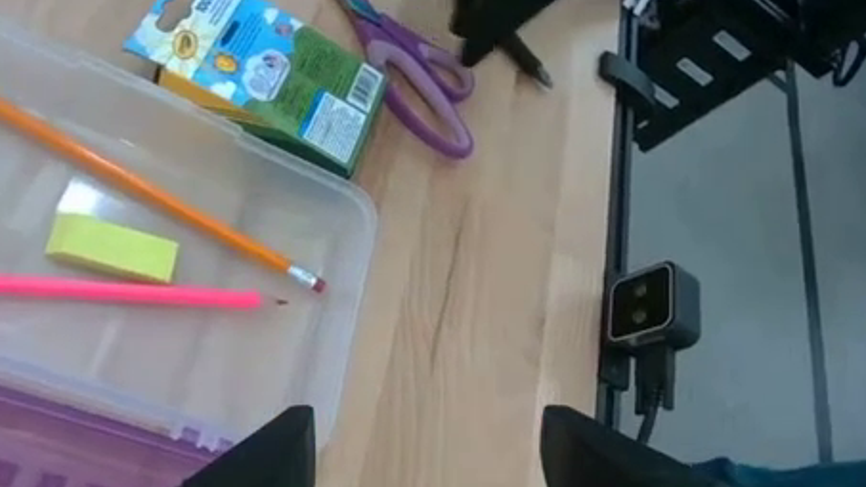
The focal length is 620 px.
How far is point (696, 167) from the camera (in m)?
2.019
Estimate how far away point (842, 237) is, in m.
2.315
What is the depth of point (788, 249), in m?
2.117
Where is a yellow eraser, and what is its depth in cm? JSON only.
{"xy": [96, 245], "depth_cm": 25.2}
